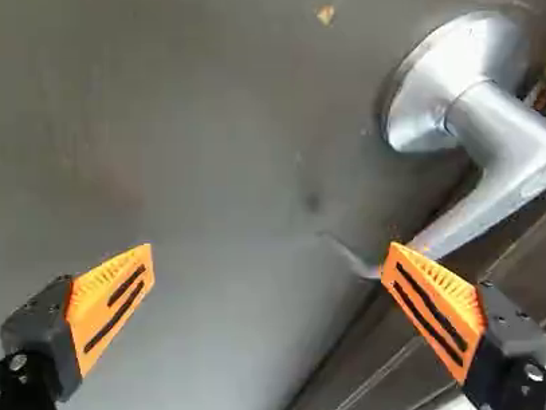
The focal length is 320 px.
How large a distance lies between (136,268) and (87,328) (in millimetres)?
34

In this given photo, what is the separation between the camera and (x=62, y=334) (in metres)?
0.113

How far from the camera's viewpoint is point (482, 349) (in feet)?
0.382

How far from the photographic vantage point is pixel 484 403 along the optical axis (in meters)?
0.115

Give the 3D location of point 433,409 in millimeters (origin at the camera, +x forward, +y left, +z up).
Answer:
(304, -144, -183)

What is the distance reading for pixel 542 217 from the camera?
0.642 feet

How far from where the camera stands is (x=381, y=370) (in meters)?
0.349

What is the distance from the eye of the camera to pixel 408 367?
32.2 cm

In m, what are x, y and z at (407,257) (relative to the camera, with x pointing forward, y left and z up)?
(0.164, -0.067, -0.026)

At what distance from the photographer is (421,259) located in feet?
0.532

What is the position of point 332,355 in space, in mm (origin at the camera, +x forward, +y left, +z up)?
(432, -75, -194)

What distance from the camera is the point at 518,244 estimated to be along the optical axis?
211 millimetres

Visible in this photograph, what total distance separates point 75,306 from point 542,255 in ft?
0.838

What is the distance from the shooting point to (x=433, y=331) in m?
0.146
